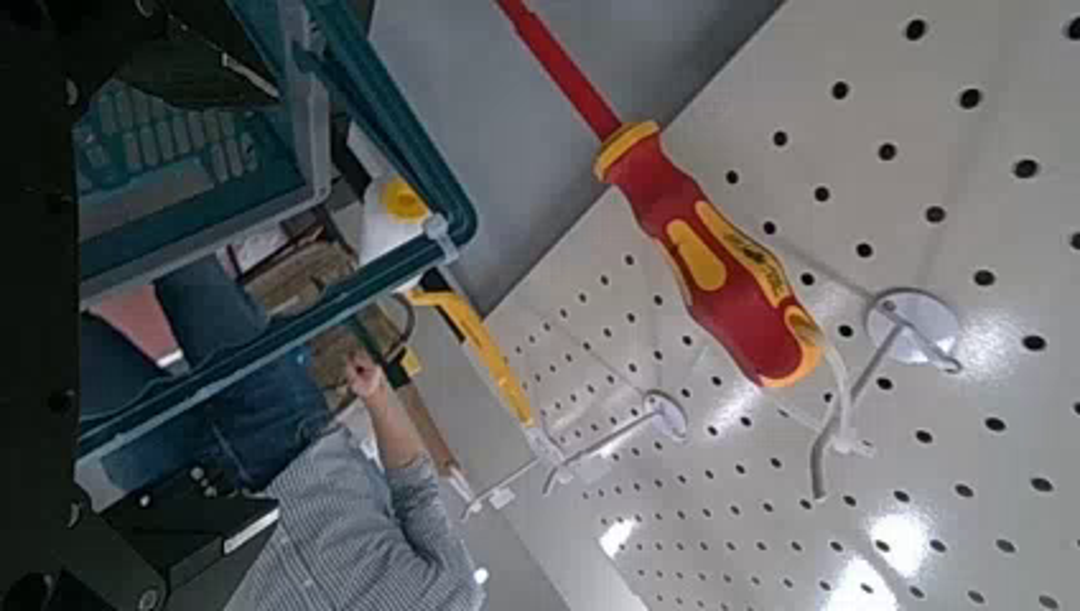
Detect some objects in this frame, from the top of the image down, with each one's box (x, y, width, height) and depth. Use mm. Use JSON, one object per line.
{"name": "white perforated pegboard", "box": [489, 0, 591, 611], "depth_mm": 206}
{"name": "red and yellow screwdriver", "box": [497, 0, 326, 387], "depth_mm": 172}
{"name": "teal plastic crate", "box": [79, 0, 397, 463], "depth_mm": 315}
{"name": "yellow handled tool", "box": [408, 288, 127, 140], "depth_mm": 335}
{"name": "metal pegboard hook", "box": [810, 290, 153, 209], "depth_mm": 222}
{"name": "metal pegboard hook", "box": [543, 390, 145, 106], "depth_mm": 366}

